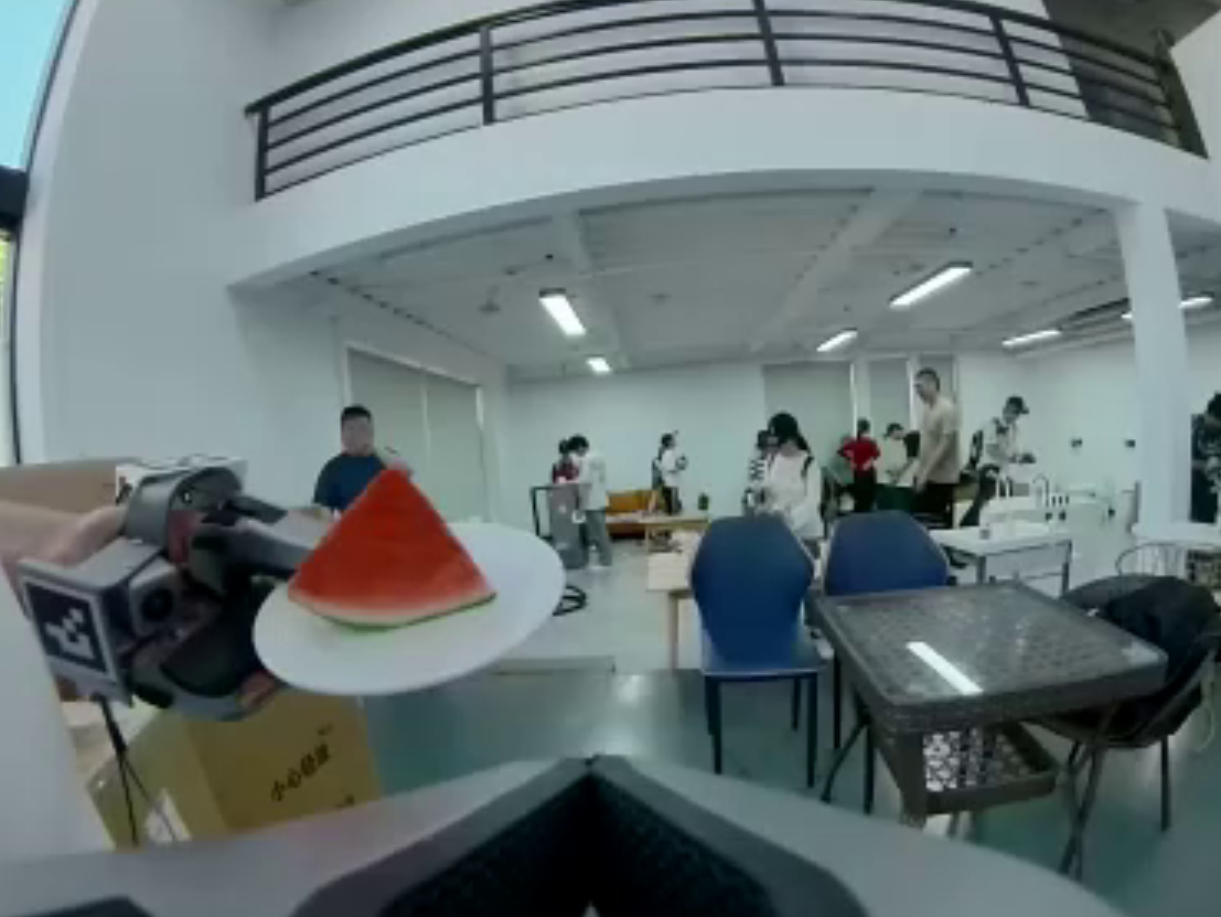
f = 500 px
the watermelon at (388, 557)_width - 6.4 centimetres
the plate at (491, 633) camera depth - 21.3 centimetres
